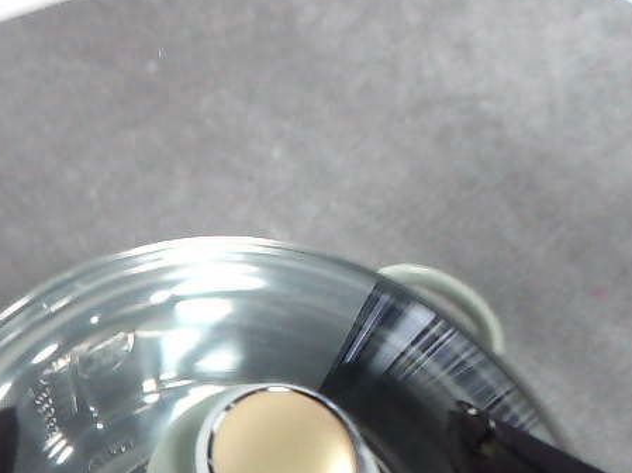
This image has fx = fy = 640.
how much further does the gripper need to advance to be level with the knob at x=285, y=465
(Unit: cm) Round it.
about 3 centimeters
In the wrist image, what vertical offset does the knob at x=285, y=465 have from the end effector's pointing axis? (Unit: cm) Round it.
down by 3 centimeters
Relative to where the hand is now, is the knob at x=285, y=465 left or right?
right
